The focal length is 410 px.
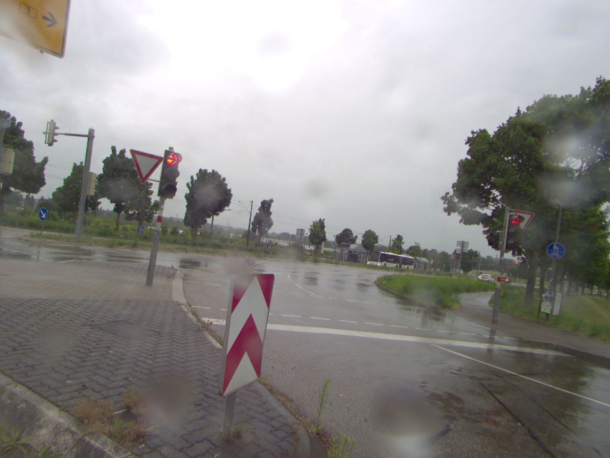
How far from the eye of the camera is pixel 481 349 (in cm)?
892

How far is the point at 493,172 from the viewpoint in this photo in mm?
19114

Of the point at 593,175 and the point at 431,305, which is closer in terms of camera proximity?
the point at 431,305

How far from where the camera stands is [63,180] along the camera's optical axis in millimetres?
53356

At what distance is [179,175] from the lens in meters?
9.92

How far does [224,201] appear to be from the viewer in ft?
165

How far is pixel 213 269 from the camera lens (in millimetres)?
17140

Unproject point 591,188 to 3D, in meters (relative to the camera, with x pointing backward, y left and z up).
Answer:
(-16.70, -10.87, 1.47)

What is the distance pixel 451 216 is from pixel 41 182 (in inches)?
1402

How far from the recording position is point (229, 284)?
13.3m

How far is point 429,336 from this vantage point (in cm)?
945

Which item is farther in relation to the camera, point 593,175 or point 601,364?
point 593,175

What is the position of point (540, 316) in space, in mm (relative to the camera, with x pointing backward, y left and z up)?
(-16991, -9239, -3321)

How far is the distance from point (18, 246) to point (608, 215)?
3002cm

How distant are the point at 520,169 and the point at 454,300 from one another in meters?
6.29

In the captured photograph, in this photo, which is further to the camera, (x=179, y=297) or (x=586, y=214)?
(x=586, y=214)

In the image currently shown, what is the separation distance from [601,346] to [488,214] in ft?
35.8

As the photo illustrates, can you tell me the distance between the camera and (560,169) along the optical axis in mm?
19661

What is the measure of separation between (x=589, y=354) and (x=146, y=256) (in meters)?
17.0

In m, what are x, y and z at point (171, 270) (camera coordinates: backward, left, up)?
(-13.46, 4.49, -1.33)

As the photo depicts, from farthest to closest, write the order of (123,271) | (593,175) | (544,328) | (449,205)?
(449,205), (593,175), (544,328), (123,271)

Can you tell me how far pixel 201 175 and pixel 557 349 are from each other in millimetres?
44094

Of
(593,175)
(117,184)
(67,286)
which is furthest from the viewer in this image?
(117,184)
